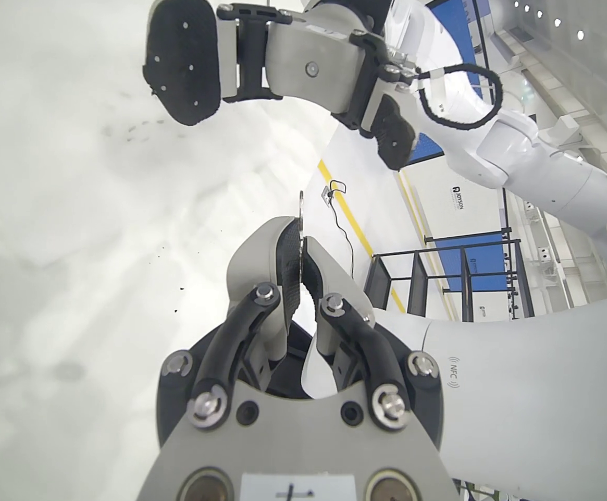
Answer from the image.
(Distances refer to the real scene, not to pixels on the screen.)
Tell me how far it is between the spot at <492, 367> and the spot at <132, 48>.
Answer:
The distance is about 52.0 centimetres.
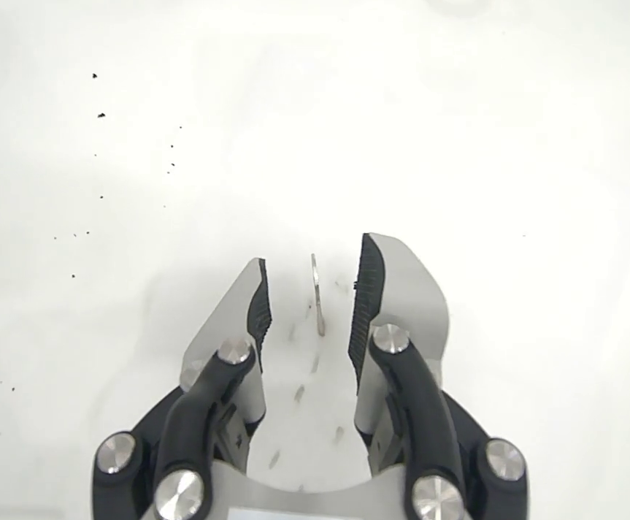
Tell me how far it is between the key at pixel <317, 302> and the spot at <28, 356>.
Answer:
The distance is about 13.3 centimetres.
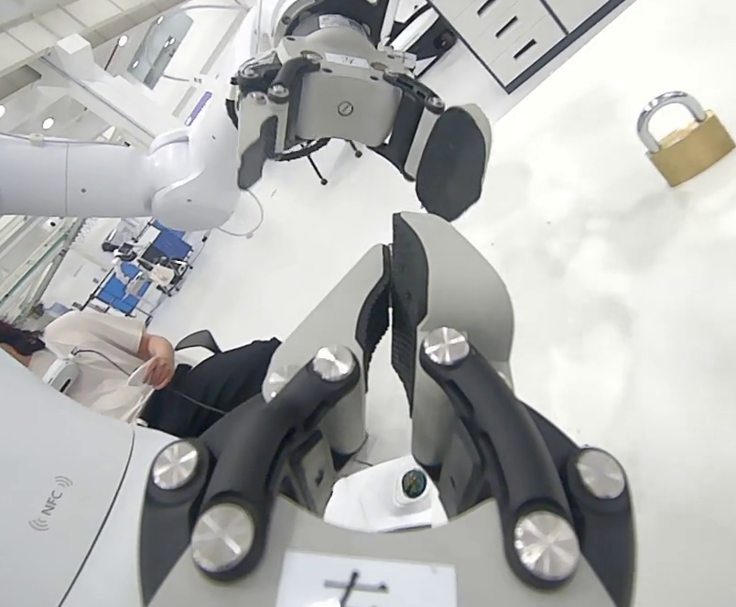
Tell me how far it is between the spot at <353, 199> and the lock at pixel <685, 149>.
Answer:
The distance is about 300.4 centimetres.
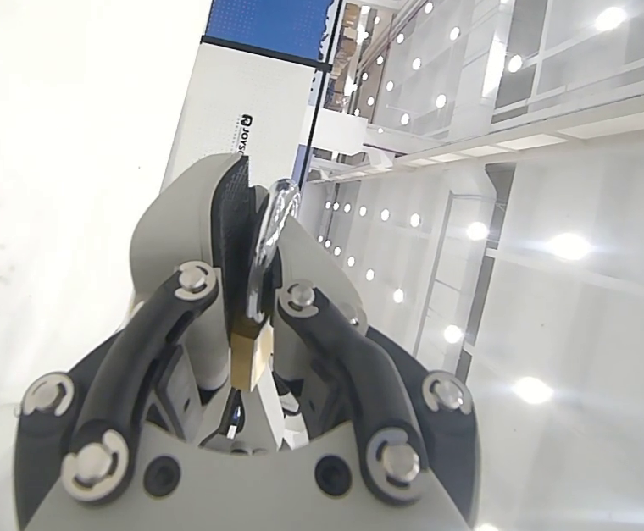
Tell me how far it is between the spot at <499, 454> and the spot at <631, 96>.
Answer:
The distance is about 365.1 centimetres.
